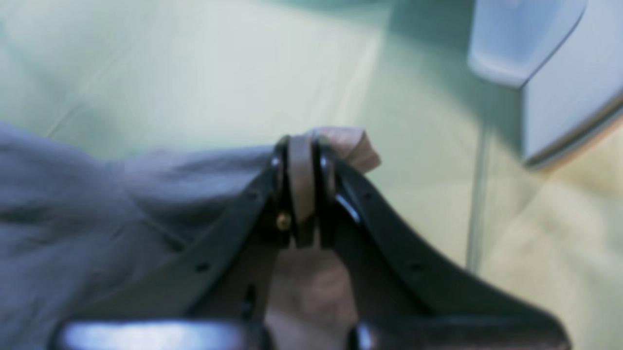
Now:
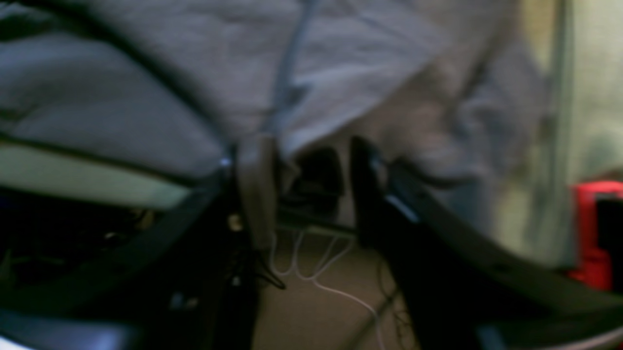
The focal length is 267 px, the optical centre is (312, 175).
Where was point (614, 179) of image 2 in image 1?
out of view
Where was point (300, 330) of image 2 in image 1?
out of view
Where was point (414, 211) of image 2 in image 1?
on the gripper
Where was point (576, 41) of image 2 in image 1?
out of view
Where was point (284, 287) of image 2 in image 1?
out of view
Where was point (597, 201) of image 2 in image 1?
out of view
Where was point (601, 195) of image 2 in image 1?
out of view
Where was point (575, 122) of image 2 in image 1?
out of view
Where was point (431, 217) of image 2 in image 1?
on the gripper
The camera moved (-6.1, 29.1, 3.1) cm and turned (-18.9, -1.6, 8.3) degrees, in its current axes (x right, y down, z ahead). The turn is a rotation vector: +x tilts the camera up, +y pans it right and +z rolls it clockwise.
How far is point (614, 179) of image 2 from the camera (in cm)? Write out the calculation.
Same point in image 1: out of view, so can't triangulate
Estimated depth ≈ 13.8 cm
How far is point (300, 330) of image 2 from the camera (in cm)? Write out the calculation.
Same point in image 1: out of view, so can't triangulate
Estimated depth ≈ 75.5 cm
